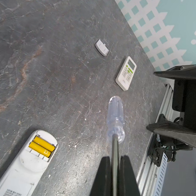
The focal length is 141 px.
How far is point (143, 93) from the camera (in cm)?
58.7
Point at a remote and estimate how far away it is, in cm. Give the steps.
Position in the image: (23, 168)
Edge pixels: (6, 169), (34, 189)
Apparent size = √((34 − 6)² + (189 − 169)²) = 34 px
True size ≈ 5.6 cm
Distance from the camera = focal length × true size ÷ apparent size = 141 × 5.6 ÷ 34 = 23.2 cm
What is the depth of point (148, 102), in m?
0.59
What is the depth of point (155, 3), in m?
0.61
